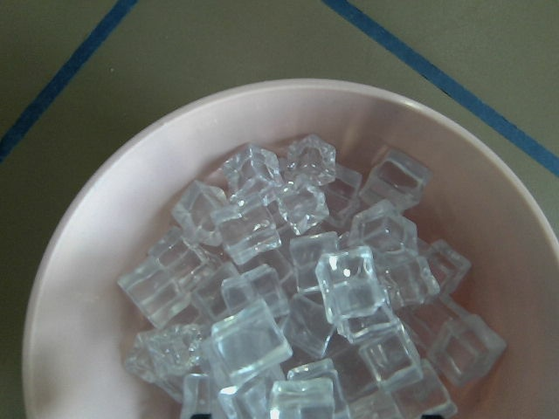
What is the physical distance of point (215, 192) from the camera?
0.193 meters

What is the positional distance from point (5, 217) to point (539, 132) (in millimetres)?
331

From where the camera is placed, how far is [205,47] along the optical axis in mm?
251

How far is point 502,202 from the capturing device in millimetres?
158

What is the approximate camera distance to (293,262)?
0.187 meters

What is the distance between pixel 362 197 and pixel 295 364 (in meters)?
0.083

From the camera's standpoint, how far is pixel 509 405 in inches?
6.71

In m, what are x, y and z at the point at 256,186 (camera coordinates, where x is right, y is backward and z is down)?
(-0.011, -0.187, -0.010)

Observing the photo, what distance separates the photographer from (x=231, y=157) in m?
0.193

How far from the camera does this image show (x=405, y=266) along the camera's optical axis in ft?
0.610

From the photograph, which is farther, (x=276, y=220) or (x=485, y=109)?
(x=485, y=109)

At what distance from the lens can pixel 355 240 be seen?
0.619 feet

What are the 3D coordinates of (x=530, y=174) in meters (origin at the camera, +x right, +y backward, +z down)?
(0.156, -0.251, -0.021)

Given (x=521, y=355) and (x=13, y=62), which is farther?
(x=13, y=62)

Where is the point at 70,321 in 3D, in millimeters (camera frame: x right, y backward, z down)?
(-84, -160, 45)

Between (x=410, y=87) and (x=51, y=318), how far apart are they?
227mm

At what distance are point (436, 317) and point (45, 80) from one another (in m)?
0.259

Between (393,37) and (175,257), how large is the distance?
18.9 cm

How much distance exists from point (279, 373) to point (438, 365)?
0.239ft

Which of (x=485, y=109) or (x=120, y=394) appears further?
(x=485, y=109)

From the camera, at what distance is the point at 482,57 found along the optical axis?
25.5 cm
